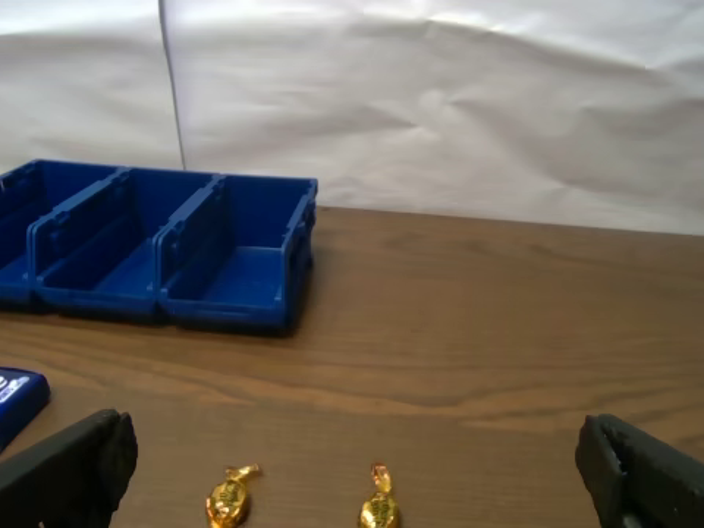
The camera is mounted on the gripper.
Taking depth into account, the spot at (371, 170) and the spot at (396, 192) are 4.1 centimetres apart.
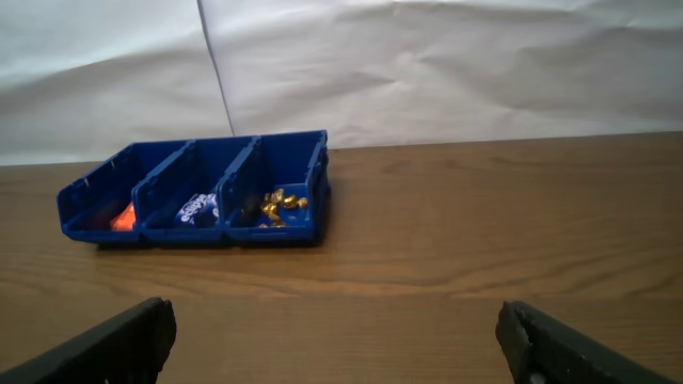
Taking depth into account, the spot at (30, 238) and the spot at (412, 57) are 58.9 centimetres apart.
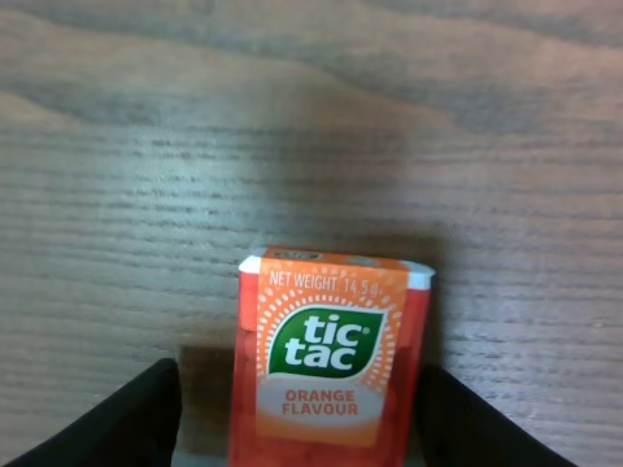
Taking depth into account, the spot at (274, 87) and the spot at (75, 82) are 4.5 centimetres apart.
